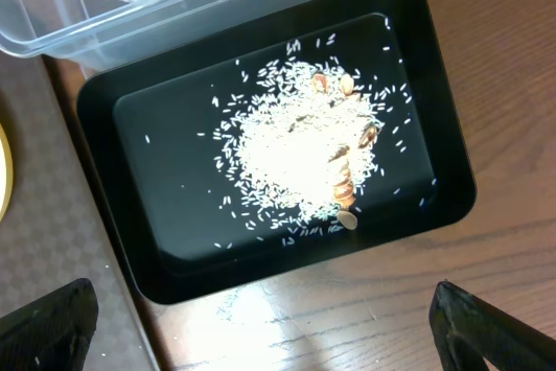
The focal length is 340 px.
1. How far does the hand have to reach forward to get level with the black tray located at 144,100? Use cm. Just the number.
22.5
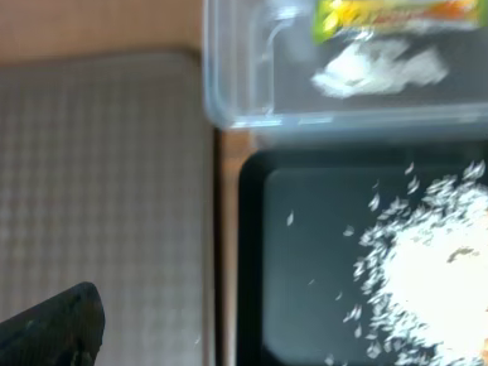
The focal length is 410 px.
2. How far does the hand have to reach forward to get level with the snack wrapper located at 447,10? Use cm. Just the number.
26.6
